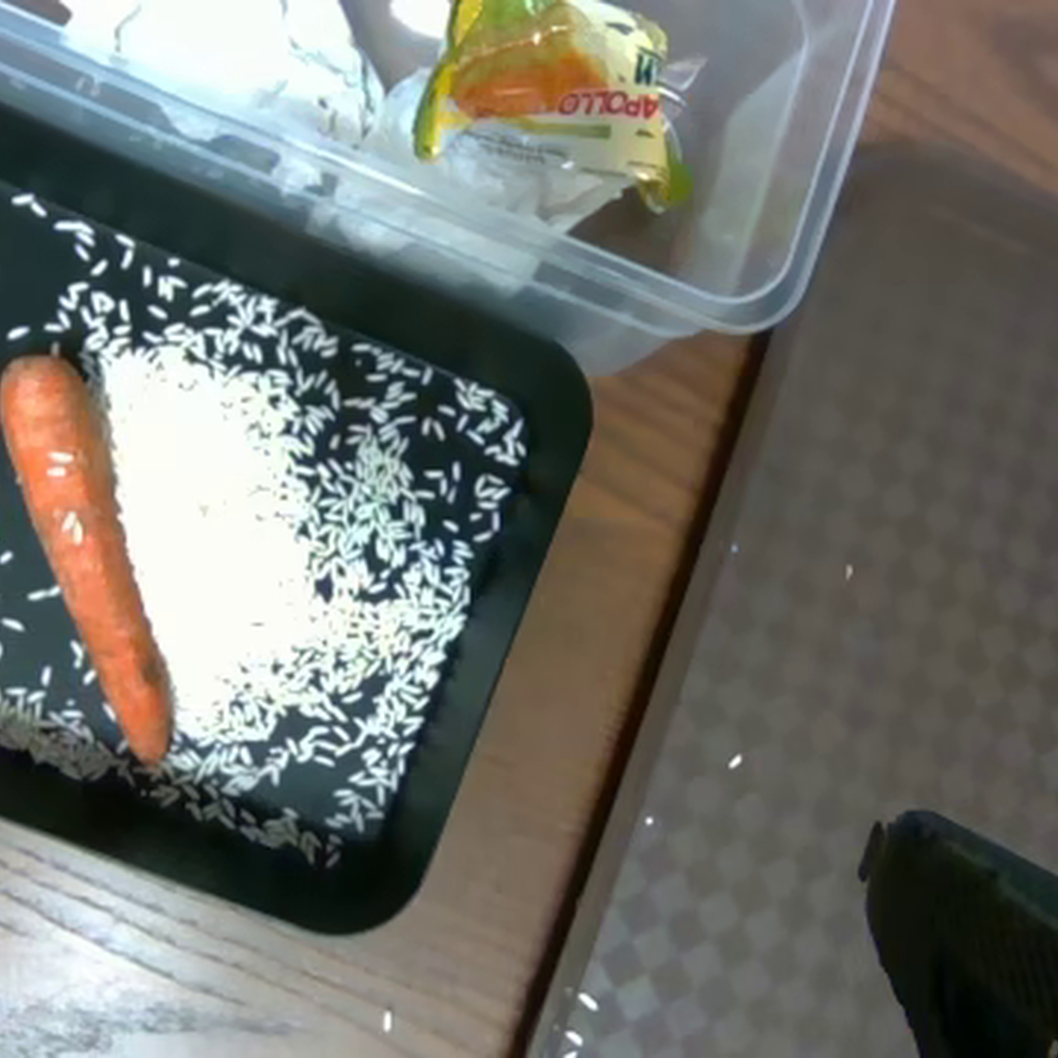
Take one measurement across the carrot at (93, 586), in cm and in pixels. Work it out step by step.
True size ≈ 12.2 cm
Edges: (36, 357), (134, 750)
Size in the image = √((134 - 36)² + (750 - 357)²) = 405 px
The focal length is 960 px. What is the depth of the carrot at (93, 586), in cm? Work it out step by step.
Depth = focal length × true size / size in the image = 960 × 12.2 / 405 = 28.9 cm
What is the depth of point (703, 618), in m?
0.331
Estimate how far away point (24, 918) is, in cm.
29.5
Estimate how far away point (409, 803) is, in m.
0.304
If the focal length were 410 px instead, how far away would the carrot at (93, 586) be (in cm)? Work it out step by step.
Depth = focal length × true size / size in the image = 410 × 12.2 / 405 = 12.4 cm
